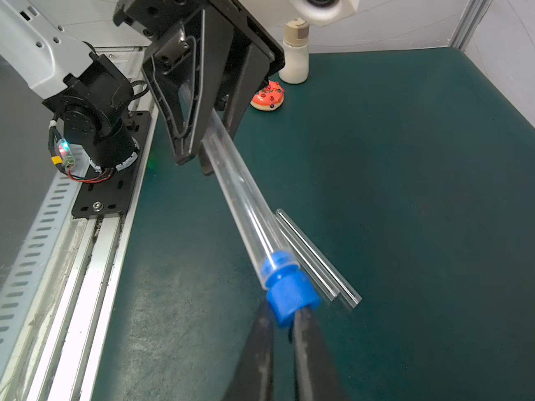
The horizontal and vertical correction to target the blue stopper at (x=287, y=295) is 2 mm to the right and 11 mm up.
